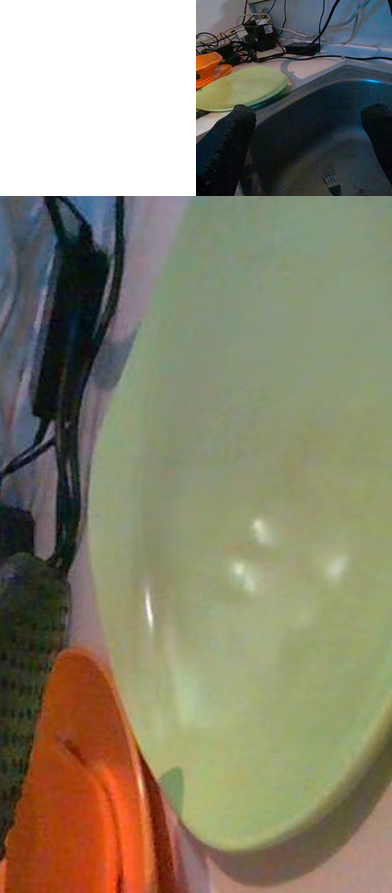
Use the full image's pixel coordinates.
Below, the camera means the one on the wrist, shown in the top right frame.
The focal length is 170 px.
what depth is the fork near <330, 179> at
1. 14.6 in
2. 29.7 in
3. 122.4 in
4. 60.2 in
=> 1.
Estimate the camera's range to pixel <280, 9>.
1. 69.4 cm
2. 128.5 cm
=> 1.
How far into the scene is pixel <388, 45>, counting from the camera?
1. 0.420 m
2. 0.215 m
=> 1.
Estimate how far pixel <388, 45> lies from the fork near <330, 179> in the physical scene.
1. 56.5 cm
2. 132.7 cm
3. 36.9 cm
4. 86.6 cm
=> 3.
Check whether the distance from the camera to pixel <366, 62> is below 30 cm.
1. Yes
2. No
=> 2.
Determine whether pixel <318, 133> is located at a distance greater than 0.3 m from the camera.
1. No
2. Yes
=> 2.
